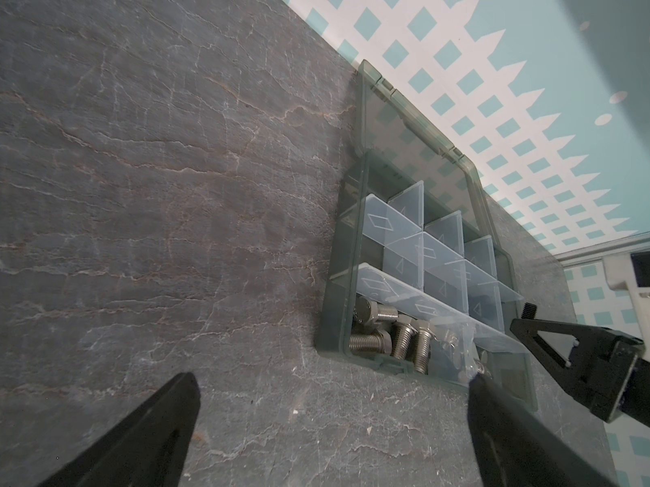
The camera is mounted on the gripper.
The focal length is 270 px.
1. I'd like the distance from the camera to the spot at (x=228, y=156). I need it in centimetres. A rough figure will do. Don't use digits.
twenty-four centimetres
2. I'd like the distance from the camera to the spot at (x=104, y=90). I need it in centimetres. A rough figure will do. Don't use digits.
twenty centimetres
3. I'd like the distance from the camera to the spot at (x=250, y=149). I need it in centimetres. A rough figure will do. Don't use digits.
twenty-six centimetres
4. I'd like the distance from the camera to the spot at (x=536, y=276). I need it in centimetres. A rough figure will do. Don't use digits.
fifty-eight centimetres
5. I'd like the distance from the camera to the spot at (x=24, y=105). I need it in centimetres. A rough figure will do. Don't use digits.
seventeen centimetres
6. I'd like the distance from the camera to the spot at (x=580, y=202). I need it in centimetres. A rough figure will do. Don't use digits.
sixty centimetres
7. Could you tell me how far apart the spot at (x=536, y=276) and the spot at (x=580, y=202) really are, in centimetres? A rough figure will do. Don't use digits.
nineteen centimetres
